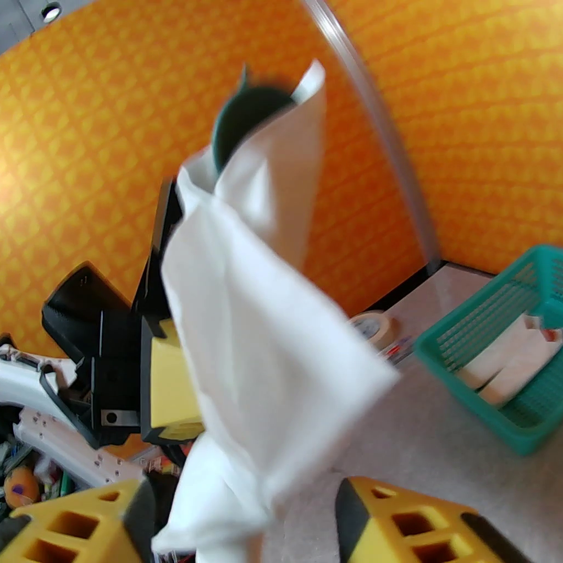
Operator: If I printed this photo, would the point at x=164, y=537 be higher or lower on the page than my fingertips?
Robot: Lower.
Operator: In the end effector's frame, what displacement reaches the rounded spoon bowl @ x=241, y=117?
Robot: 1 mm to the left, 88 mm up and 59 mm forward.
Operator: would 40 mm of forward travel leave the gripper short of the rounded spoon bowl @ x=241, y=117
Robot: Yes.
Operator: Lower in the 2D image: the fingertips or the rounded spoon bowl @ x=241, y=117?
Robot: The fingertips.
